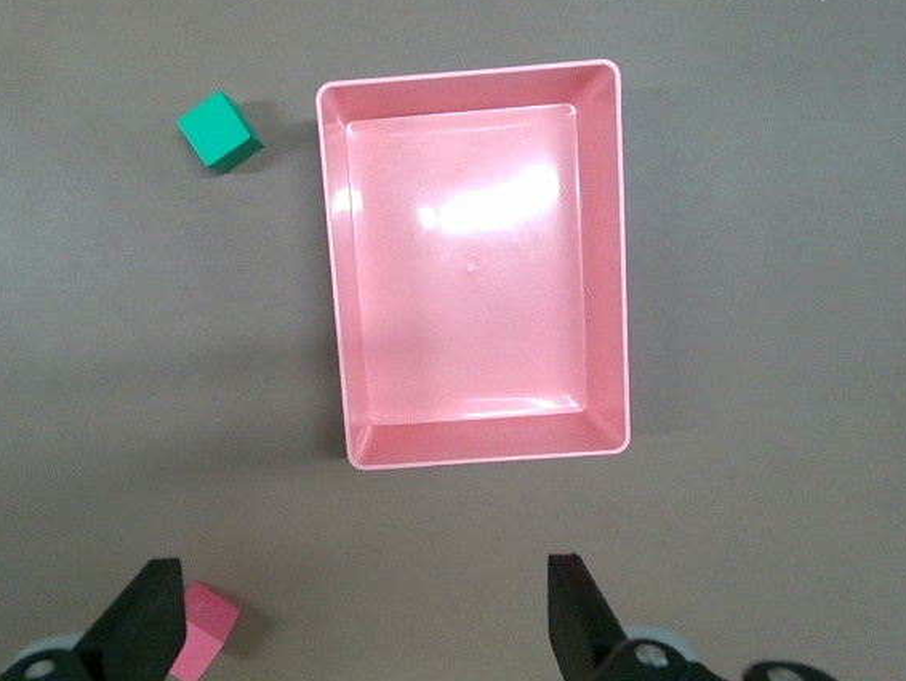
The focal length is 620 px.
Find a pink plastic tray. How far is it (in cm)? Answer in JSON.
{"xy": [476, 183], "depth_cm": 59.1}
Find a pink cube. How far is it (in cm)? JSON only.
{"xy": [213, 616], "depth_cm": 63.5}
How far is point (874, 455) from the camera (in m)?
0.619
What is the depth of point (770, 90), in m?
0.571
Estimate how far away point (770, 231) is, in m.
0.589
